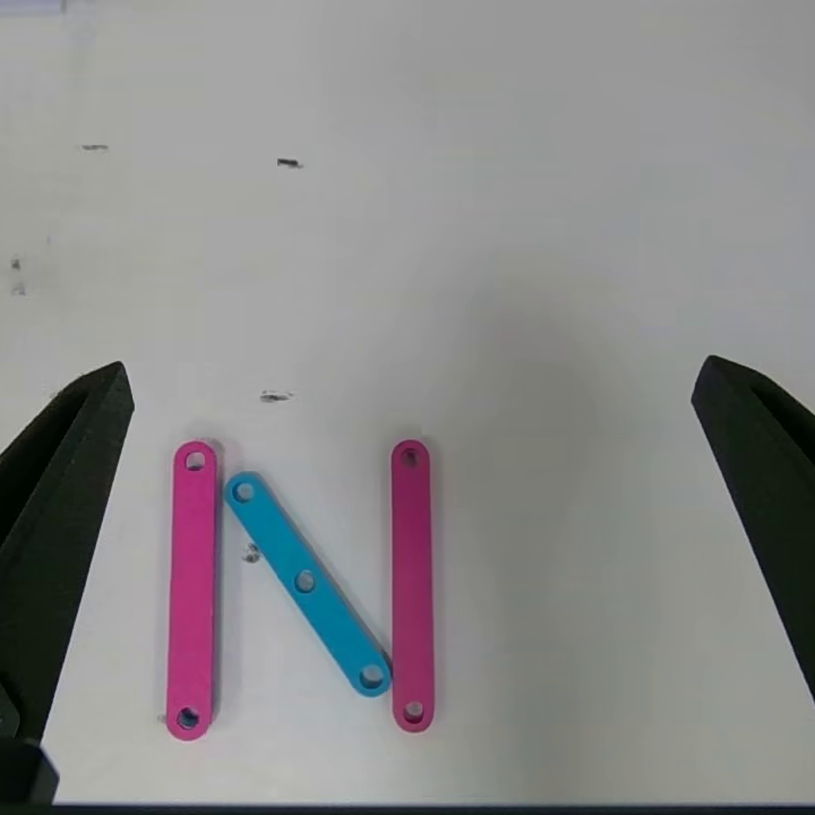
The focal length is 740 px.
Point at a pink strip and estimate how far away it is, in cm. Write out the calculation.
Pixel: (412, 584)
Opposite edges: (411, 440), (413, 731)
Apparent size = √((413 - 411)² + (731 - 440)²) = 291 px
Actual size ≈ 12.8 cm
Depth = focal length · actual size / apparent size = 740 · 12.8 / 291 = 32.5 cm
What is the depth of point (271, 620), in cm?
33.5
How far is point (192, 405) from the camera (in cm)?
36.0
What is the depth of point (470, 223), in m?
0.376
